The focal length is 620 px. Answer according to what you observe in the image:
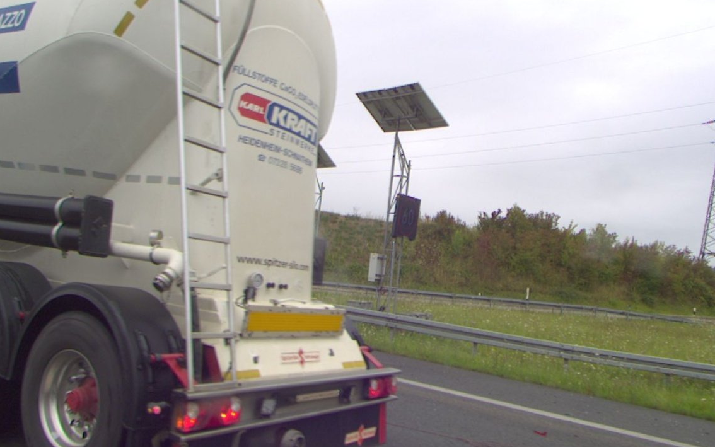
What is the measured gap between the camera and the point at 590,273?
46.7 m

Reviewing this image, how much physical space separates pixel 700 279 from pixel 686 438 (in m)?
48.4

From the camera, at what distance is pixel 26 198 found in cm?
461

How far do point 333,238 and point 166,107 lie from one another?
4.44 feet

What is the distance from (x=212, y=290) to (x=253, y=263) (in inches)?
25.2

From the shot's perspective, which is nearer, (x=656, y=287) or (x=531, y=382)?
(x=531, y=382)

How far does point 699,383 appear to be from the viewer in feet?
38.9

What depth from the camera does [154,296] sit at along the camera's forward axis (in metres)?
4.20

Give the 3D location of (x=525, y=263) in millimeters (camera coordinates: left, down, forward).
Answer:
(-12648, 2908, 46405)

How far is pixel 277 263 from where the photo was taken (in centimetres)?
395

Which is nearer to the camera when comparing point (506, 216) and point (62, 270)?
point (62, 270)

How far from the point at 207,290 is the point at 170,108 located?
3.67 ft

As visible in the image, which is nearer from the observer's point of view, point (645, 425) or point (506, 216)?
point (645, 425)

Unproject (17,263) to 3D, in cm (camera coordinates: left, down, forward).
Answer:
(274, 32, 509)

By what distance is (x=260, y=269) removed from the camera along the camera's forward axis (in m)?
3.89

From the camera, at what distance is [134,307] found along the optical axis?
12.0 ft

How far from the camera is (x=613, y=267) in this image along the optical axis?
47563mm

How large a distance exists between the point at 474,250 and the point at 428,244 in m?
3.62

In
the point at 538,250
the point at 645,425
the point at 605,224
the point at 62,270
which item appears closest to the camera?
the point at 62,270

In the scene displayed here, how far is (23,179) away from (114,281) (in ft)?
3.20

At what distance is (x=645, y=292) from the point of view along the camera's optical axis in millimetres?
48185

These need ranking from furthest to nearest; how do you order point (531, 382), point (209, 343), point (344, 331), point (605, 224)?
point (605, 224) > point (531, 382) > point (344, 331) > point (209, 343)

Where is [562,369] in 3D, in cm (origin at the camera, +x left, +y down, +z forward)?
(-416, 285, 1228)
